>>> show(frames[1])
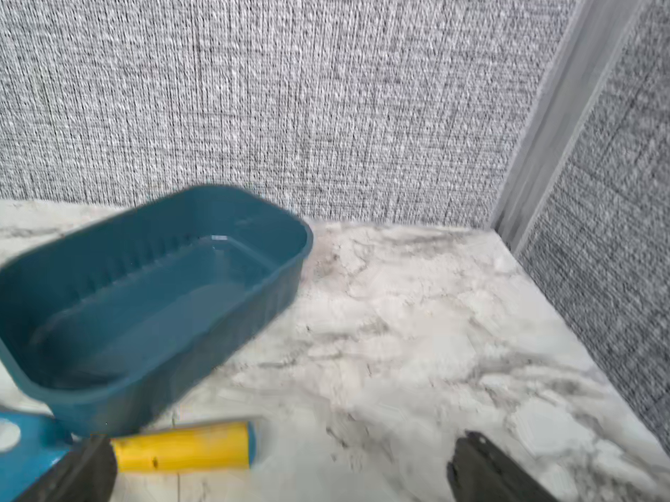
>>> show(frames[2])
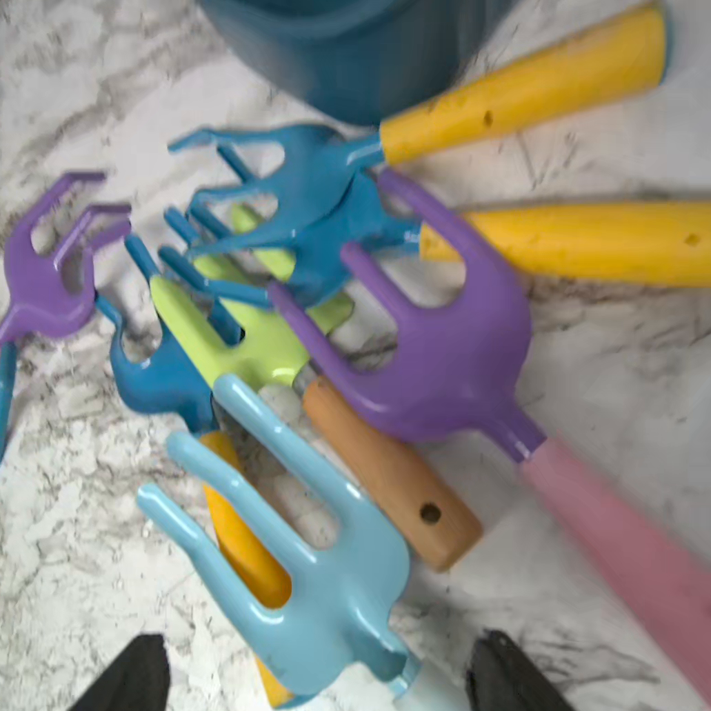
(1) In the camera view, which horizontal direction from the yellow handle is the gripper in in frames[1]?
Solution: Right
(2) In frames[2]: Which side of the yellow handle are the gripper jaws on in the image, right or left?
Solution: Left
